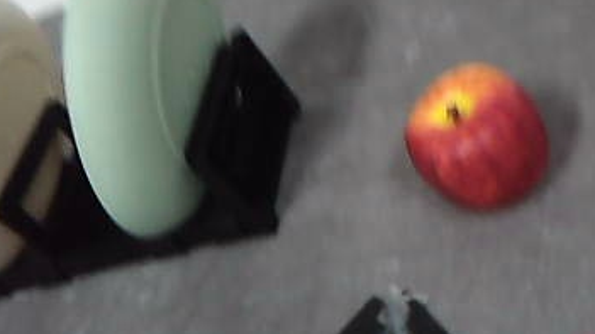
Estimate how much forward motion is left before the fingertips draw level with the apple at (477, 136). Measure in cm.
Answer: 24.0 cm
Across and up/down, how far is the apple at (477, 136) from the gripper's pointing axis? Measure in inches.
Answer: Right by 1.5 in, down by 2.0 in
